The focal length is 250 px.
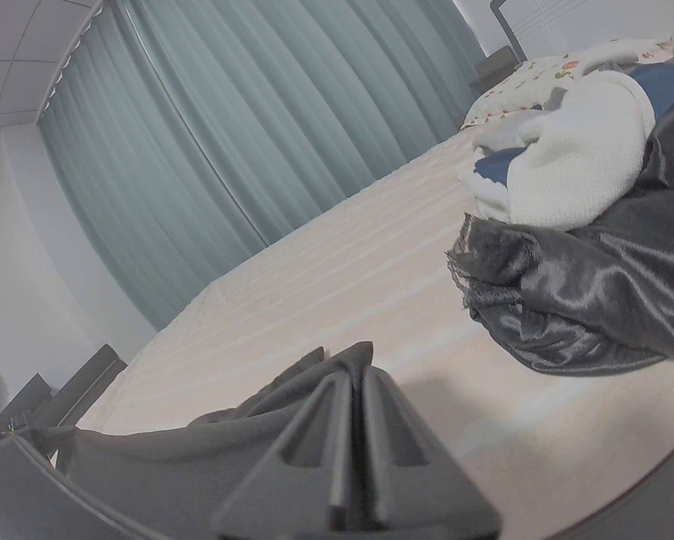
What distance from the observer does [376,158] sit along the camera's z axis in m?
1.261

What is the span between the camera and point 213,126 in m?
1.251

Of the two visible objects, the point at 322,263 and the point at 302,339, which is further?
the point at 322,263

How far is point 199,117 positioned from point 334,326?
160.4cm

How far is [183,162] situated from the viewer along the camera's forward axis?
1.365 m

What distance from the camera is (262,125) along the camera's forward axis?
1232mm

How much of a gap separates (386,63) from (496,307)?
1.443m

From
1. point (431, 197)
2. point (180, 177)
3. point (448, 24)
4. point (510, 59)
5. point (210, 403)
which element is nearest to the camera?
point (210, 403)

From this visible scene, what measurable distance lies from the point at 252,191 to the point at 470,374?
1.500 metres

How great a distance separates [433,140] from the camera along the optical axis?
1197 mm

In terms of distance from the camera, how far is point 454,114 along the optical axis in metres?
1.147

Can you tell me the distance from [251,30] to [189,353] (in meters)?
1.597

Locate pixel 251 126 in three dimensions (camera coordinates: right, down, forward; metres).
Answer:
(-0.505, -0.811, 1.237)

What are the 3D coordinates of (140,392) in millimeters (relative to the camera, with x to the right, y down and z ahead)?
(-466, 301, 471)

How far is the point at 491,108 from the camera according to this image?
63.7 centimetres

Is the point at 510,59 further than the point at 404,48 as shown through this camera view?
No

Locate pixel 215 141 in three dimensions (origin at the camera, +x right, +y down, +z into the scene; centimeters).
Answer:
(-74.6, -75.8, 129.0)

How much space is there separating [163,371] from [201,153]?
4.379ft

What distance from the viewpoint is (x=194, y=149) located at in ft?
4.340

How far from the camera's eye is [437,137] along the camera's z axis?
1197mm

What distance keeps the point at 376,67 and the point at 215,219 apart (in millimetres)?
1340

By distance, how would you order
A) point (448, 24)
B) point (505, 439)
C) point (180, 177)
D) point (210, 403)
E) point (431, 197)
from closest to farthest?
point (505, 439) → point (210, 403) → point (431, 197) → point (448, 24) → point (180, 177)

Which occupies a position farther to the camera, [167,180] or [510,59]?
[167,180]
